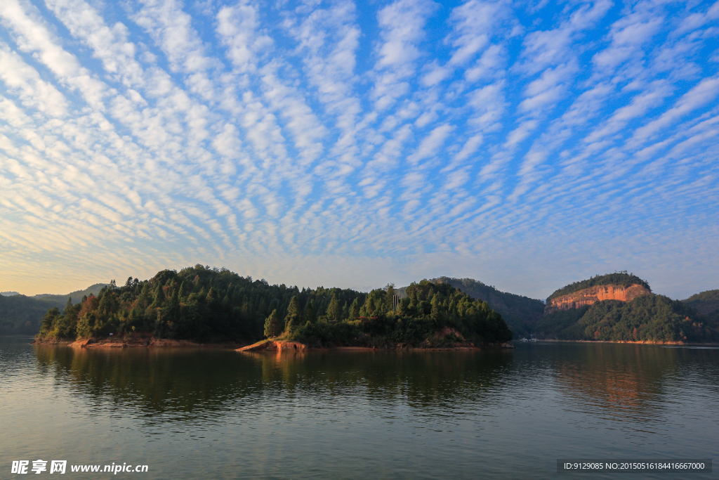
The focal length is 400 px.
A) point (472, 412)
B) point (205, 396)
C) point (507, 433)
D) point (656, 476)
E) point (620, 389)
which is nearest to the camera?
point (656, 476)

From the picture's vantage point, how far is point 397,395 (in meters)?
56.1

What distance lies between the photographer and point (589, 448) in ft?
105

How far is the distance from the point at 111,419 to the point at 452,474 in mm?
32783

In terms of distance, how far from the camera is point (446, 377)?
76.6 meters

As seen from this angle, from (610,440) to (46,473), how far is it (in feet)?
136

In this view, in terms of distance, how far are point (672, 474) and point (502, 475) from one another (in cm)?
1176

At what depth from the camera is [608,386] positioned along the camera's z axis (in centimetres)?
6769

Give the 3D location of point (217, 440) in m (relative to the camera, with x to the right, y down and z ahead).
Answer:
(-11.36, 16.04, 32.28)

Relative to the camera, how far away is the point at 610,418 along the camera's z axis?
42.2 meters

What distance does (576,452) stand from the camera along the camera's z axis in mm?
30891

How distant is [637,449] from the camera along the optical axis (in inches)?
1244

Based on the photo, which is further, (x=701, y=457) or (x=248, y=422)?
(x=248, y=422)

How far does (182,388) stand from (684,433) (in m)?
59.8

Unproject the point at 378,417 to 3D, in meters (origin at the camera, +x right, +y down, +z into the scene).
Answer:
(2.03, 18.57, 42.41)

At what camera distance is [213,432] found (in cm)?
3472

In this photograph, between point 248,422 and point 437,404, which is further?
point 437,404

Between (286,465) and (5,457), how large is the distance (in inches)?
774

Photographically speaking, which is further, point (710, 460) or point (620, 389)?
point (620, 389)

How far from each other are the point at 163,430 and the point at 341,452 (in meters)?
16.3

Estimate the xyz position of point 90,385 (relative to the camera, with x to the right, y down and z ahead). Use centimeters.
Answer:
(-4061, 2198, 6109)

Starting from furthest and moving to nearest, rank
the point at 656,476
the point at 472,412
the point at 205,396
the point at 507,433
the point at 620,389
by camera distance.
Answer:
1. the point at 620,389
2. the point at 205,396
3. the point at 472,412
4. the point at 507,433
5. the point at 656,476

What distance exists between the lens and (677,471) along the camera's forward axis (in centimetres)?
2722
